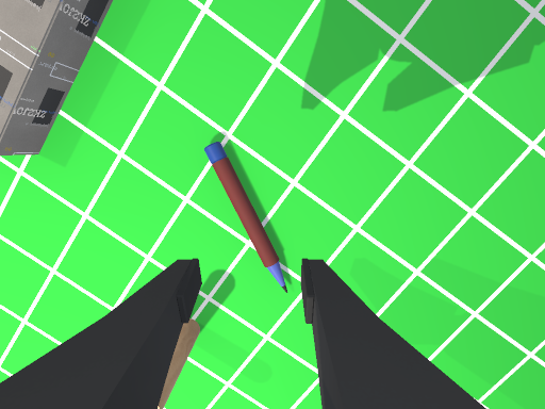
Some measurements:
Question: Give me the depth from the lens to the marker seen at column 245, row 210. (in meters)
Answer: Roughly 0.199 m

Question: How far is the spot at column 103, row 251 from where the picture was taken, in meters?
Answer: Roughly 0.225 m

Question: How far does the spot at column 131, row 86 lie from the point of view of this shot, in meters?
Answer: Roughly 0.198 m

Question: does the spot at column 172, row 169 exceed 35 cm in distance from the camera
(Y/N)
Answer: N

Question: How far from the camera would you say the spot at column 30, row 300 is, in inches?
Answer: Roughly 9.3 in

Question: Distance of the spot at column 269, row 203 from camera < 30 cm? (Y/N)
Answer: Y

